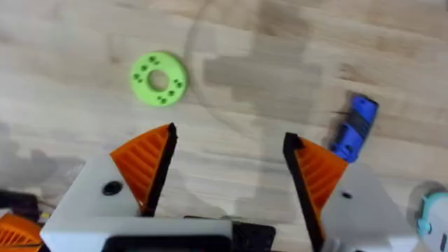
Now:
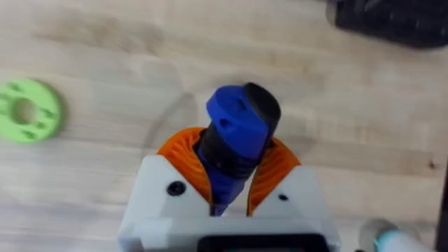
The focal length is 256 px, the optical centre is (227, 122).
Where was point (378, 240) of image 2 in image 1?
[427, 198]
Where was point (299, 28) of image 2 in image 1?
[414, 11]
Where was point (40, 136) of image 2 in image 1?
[170, 101]
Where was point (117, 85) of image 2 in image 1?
[232, 60]
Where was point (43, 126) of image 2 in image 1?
[173, 93]
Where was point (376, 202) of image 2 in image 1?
[434, 170]
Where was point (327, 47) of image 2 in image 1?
[438, 31]
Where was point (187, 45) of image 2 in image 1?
[300, 24]
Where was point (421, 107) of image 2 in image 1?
out of view
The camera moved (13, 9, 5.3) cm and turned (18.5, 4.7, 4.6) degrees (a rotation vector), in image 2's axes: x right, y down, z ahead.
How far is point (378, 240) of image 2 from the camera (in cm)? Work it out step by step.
Same point in image 1: (427, 198)
Lens distortion: small
With the camera's turn undone = (427, 198) rotated by (-18.5, -4.7, -4.6) degrees = (431, 274)
Shift in x = 431 - 378 = 53 px
Pixels from centre = 431 - 227 = 204 px
Depth = (focal length * move right - pixels from centre * move ahead) / shift = (256 * 13 - 204 * 5.3) / 53 = (3328 - 1081.2) / 53 = 2246.8 / 53 = 42.4 cm
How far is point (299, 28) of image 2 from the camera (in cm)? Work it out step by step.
Same point in image 1: (414, 11)
Lens distortion: small
With the camera's turn undone = (414, 11) rotated by (-18.5, -4.7, -4.6) degrees = (365, 91)
Shift in x = 365 - 299 = 66 px
Pixels from centre = 365 - 227 = 138 px
Depth = (focal length * move right - pixels from centre * move ahead) / shift = (256 * 13 - 138 * 5.3) / 66 = (3328 - 731.4) / 66 = 2596.6 / 66 = 39.3 cm
